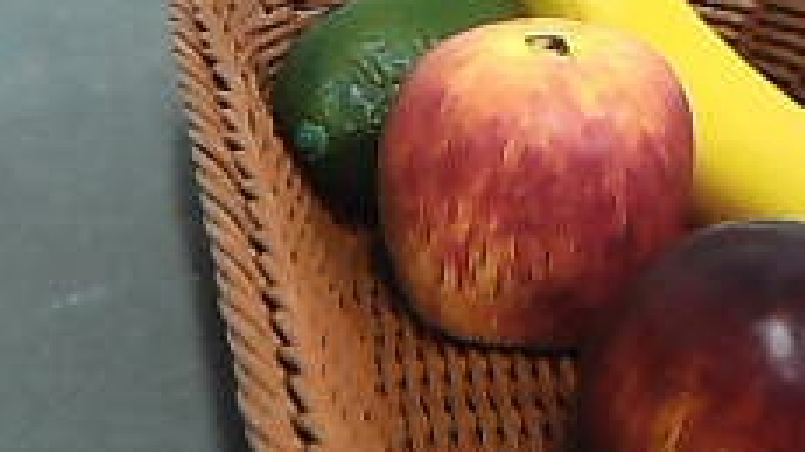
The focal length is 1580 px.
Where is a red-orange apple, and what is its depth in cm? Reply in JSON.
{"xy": [540, 127], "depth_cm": 32.9}
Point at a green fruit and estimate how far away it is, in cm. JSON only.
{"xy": [337, 82], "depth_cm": 39.3}
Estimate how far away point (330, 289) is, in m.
0.36
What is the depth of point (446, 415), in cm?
34.6
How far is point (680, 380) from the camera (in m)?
0.28
